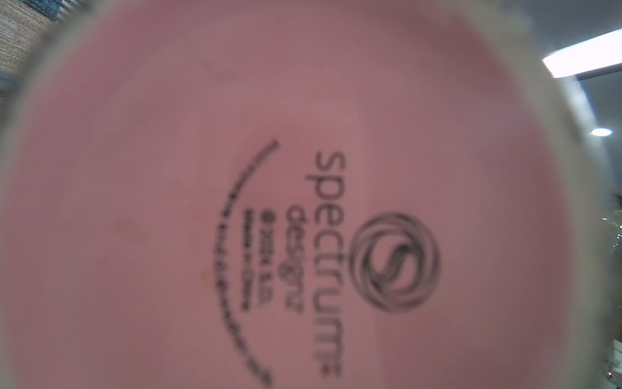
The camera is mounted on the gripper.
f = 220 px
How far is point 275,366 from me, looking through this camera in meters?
Approximately 0.043 m.
